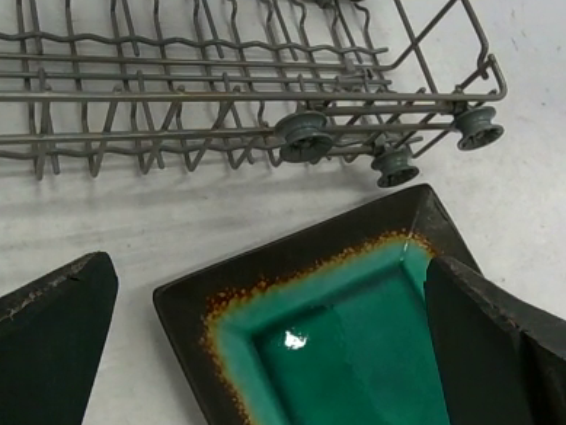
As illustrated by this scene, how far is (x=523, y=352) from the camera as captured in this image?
0.09 meters

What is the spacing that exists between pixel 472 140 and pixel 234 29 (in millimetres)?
186

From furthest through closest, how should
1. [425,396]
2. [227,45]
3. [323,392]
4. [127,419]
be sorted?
[227,45]
[425,396]
[323,392]
[127,419]

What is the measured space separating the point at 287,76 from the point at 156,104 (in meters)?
0.10

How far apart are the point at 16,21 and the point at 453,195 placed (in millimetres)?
326

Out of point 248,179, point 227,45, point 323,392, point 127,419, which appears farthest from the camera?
point 227,45

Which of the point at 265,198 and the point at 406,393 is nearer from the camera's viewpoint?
the point at 406,393

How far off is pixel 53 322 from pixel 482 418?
0.09m

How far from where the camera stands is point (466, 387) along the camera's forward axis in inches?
4.55

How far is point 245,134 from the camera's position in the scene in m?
0.32

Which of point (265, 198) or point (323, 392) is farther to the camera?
point (265, 198)

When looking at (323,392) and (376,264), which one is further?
(376,264)

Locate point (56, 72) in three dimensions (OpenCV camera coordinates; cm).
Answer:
(-13.7, -8.5, 34.4)

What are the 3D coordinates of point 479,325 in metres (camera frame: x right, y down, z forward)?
(0.037, 0.021, 0.108)

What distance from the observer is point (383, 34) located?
480mm

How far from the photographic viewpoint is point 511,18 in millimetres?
570

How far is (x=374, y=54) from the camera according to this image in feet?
1.50

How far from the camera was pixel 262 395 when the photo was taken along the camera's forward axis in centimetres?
30.6

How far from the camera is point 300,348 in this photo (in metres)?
0.33

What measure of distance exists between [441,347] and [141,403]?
0.677 feet

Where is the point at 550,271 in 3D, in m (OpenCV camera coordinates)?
(0.211, 0.046, 0.446)

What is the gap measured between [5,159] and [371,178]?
23.9 cm

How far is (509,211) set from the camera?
0.46 m
